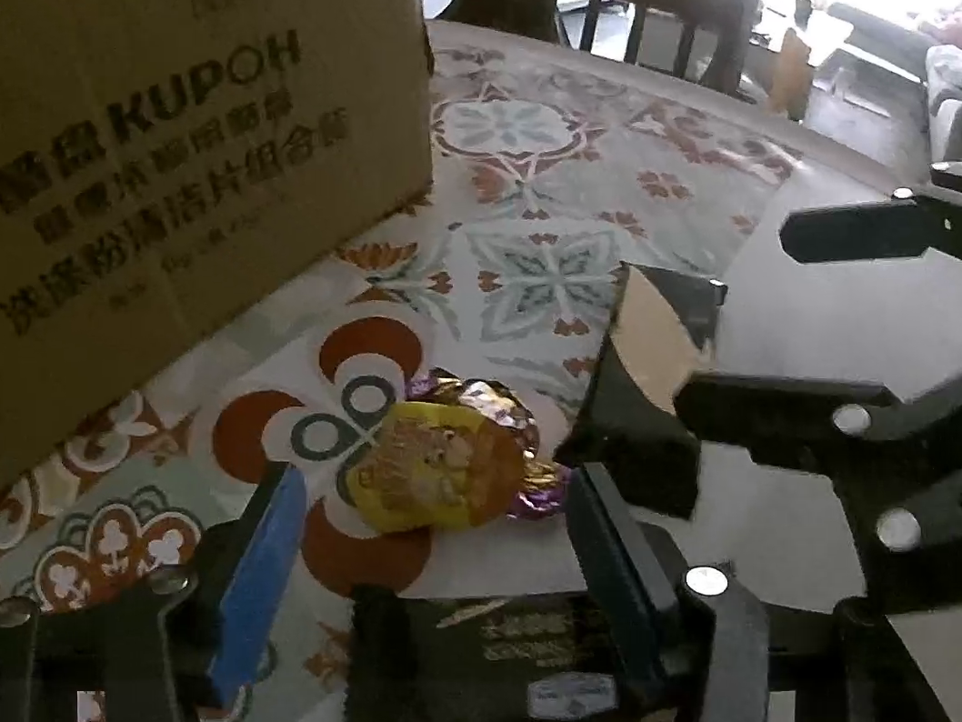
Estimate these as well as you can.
**the yellow snack how wide
Answer in a sentence.**
That'd be about 31 mm.

**Calculate the distance from the black packet at pixel column 528, row 666 to the cardboard box at pixel column 23, row 186. Tell me briefly.**
Close to 168 mm.

**Which is at a greater distance from the camera, the yellow snack or the black packet at pixel column 528, row 666? Answer in a sentence.**
The yellow snack is the more distant one.

